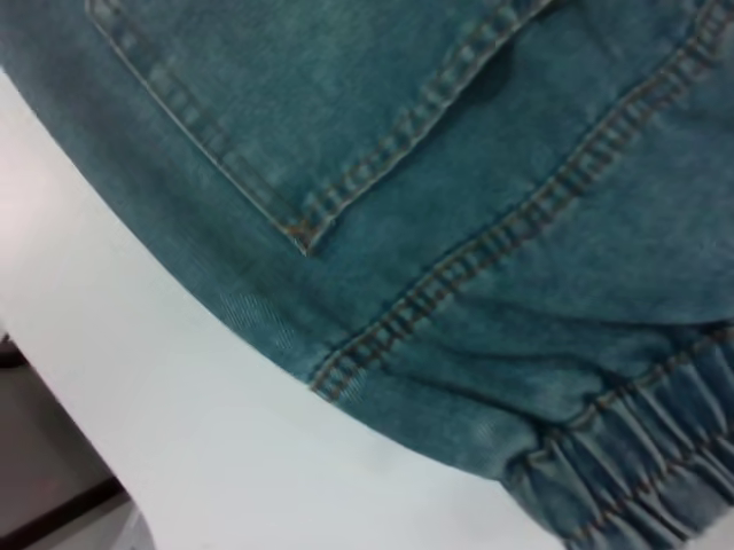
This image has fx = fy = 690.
[request] What distance is point x=209, y=528 from the camera at in millimeters? Number only.
[reply] 243
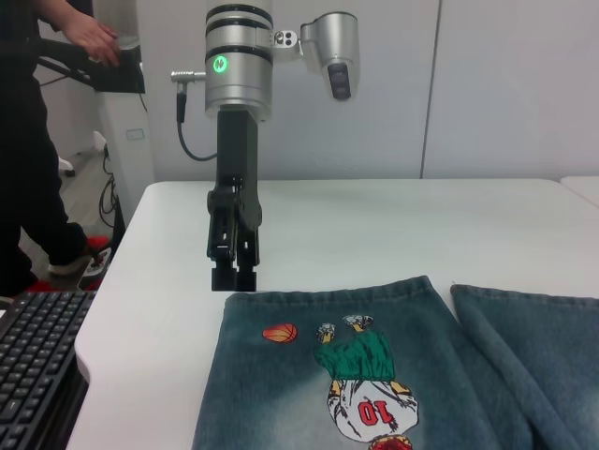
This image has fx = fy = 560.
[request] What distance is the black keyboard at pixel x=37, y=355 from the camera at in millimeters? Number only.
[reply] 719
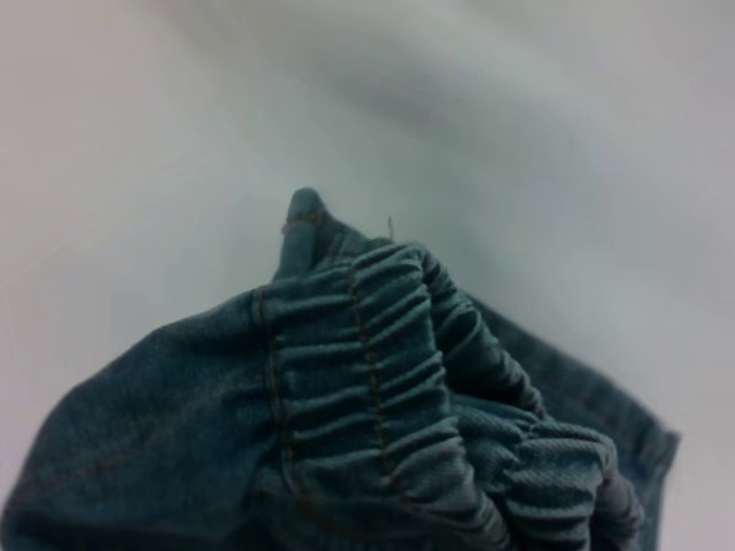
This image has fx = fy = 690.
[request] What distance is point x=650, y=176 from the camera at in millimeters? Number only.
[reply] 398
